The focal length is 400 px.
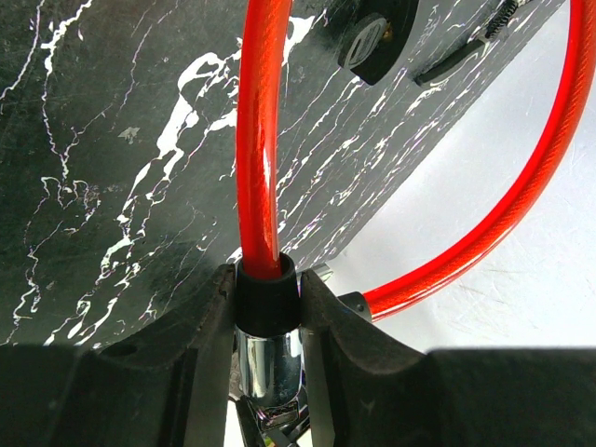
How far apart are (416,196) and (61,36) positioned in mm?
623

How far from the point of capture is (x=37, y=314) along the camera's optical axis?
0.633 feet

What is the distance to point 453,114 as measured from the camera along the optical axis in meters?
0.554

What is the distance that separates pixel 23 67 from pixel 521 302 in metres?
0.684

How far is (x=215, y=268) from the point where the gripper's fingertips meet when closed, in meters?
0.189

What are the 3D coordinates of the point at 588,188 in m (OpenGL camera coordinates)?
(0.403, 0.048, -0.581)

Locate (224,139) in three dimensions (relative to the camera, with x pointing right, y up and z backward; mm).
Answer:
(-38, 43, -204)

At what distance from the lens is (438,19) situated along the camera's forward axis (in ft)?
0.953

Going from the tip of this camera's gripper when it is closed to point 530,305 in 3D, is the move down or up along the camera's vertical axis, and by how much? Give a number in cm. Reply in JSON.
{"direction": "down", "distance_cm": 10.5}

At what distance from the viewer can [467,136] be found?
2.087 feet

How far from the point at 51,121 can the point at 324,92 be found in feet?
0.530

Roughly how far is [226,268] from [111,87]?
0.073 m

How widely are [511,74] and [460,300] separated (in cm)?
34.9

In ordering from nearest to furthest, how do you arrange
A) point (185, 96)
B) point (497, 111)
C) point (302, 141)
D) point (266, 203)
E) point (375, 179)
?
point (266, 203) < point (185, 96) < point (302, 141) < point (375, 179) < point (497, 111)

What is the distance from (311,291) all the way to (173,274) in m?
0.177

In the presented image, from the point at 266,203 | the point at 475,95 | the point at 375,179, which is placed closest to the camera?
the point at 266,203

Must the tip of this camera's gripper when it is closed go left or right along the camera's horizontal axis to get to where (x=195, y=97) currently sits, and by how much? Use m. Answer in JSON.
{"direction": "left", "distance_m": 0.031}

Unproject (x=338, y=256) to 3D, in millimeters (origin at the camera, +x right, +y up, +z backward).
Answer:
(72, -60, -740)

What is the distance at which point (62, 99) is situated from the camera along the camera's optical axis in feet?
0.402

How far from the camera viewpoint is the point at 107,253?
200 millimetres

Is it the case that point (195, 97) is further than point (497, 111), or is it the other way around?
point (497, 111)

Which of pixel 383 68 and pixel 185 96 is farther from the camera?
pixel 383 68

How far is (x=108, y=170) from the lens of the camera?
16.0 centimetres

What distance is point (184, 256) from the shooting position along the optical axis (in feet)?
0.886

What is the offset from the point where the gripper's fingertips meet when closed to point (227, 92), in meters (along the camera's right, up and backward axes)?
(-0.020, 0.078, -0.031)

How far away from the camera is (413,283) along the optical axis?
6.73 inches

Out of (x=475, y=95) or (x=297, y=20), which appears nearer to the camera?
(x=297, y=20)
